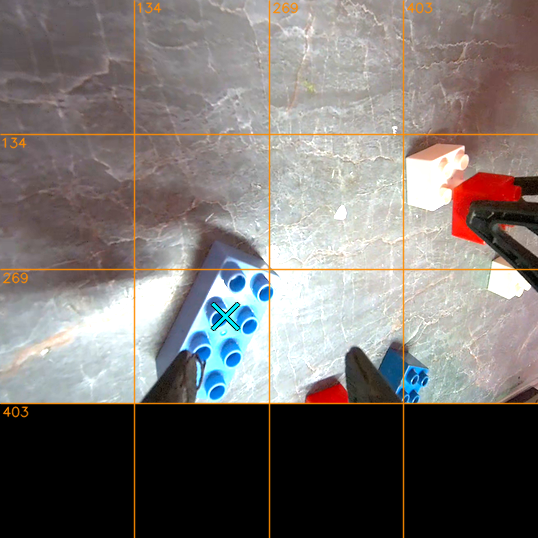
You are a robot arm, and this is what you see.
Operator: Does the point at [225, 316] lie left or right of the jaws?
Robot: Left.
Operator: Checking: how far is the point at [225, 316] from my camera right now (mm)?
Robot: 120 millimetres.
